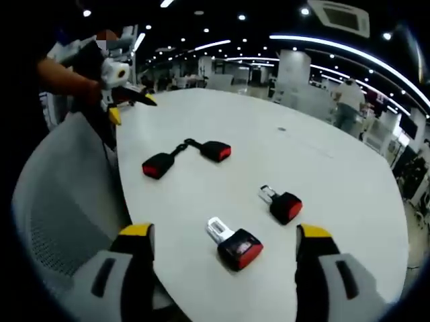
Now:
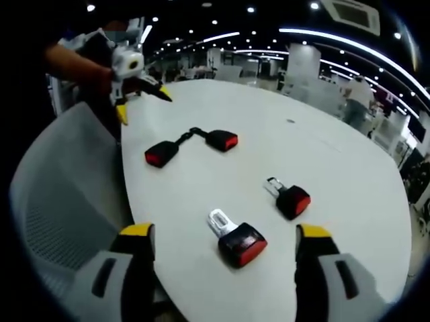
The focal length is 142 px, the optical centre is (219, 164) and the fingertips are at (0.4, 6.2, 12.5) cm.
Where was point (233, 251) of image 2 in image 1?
[232, 255]
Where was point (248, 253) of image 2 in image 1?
[246, 256]
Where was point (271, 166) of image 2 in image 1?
[264, 174]
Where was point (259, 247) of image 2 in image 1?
[255, 250]
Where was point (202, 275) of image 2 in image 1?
[203, 278]
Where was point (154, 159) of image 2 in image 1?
[151, 171]
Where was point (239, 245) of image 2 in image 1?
[237, 249]
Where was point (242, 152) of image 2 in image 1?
[236, 162]
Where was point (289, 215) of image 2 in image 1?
[283, 220]
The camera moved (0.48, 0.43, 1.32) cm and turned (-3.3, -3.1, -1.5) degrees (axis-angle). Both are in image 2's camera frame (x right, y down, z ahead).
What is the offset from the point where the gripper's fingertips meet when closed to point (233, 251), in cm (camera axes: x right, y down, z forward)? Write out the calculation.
Same point in image 1: (232, 255)
Lens distortion: too large to triangulate
Estimated depth ~ 13.6 cm
Right of the camera ~ 1.5 cm
Down from the camera ~ 9.7 cm
Offset = (right, down, depth) - fingertips = (1.5, 9.7, 13.6) - (0.4, 6.2, 12.5) = (1.1, 3.5, 1.1) cm
Between the fingers? no
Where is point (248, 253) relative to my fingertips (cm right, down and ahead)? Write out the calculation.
Same point in image 1: (246, 256)
Lens distortion: too large to triangulate
Estimated depth ~ 13.3 cm
Right of the camera ~ 3.3 cm
Down from the camera ~ 9.9 cm
Offset = (right, down, depth) - fingertips = (3.3, 9.9, 13.3) - (0.4, 6.2, 12.5) = (2.9, 3.7, 0.8) cm
Between the fingers? no
